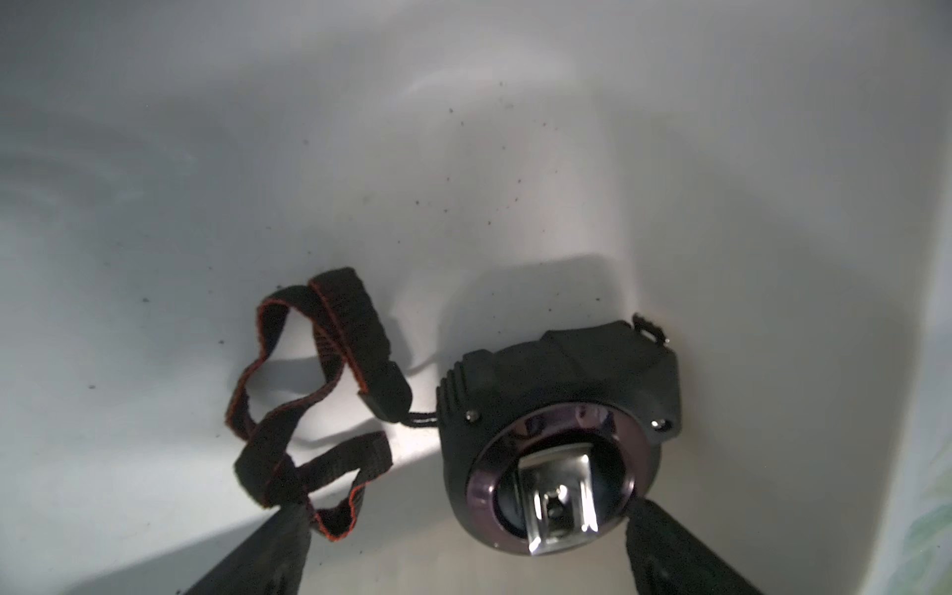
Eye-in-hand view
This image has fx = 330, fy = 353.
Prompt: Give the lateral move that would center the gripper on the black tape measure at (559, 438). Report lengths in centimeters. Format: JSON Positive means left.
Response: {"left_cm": -2.3}

